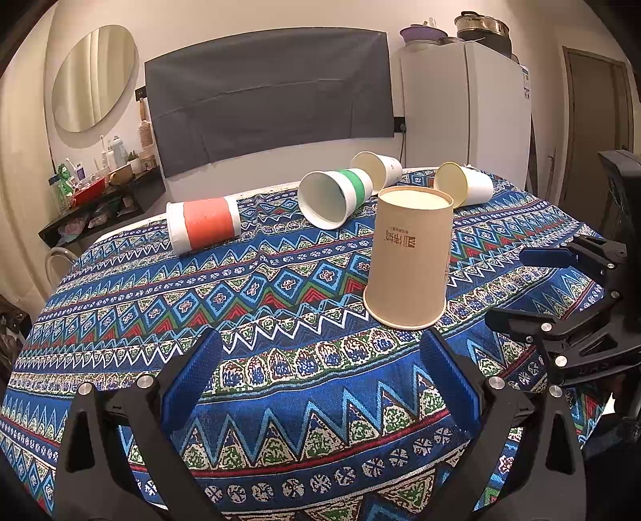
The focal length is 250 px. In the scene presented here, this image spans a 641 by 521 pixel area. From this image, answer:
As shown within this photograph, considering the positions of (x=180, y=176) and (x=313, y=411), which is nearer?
(x=313, y=411)

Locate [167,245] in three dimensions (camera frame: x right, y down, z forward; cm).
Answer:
(-22.7, -2.3, 31.9)

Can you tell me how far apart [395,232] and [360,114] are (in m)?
1.15

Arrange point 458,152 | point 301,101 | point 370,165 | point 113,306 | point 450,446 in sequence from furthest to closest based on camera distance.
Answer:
point 301,101 → point 458,152 → point 370,165 → point 113,306 → point 450,446

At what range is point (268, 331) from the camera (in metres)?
0.17

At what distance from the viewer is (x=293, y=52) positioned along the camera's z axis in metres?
0.81

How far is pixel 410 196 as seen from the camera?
0.491 ft

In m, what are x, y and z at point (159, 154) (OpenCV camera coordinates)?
(-0.741, -0.494, 0.888)

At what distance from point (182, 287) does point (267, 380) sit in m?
0.15

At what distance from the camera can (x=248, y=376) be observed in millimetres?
146

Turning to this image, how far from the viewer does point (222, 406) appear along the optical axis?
4.99 inches

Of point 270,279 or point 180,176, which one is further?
point 180,176

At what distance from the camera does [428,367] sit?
100mm

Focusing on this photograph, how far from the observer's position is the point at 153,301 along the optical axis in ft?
0.71

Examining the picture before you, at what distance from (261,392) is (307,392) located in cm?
3.0

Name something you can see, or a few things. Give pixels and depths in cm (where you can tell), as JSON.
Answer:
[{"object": "green-banded cup", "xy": [335, 196]}, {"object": "red-banded cup", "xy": [202, 225], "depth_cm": 27.0}, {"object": "fridge", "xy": [465, 108], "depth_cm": 69.8}, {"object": "shelf", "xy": [100, 200]}, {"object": "patterned tablecloth", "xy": [257, 305], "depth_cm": 19.9}, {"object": "tan paper cup", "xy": [411, 257], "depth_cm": 14.5}]

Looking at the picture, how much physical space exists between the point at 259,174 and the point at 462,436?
1.16 metres

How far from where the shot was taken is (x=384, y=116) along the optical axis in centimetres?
107.6
